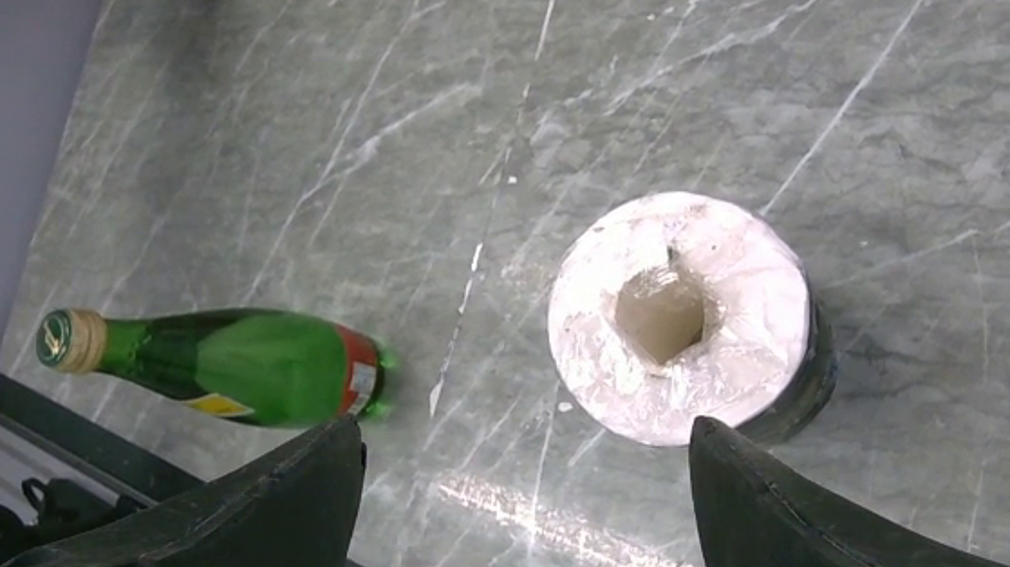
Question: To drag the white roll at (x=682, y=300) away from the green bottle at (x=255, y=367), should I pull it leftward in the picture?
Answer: No.

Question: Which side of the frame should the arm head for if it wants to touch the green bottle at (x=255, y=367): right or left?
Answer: Left.

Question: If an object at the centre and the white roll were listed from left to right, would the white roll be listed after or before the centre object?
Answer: After.

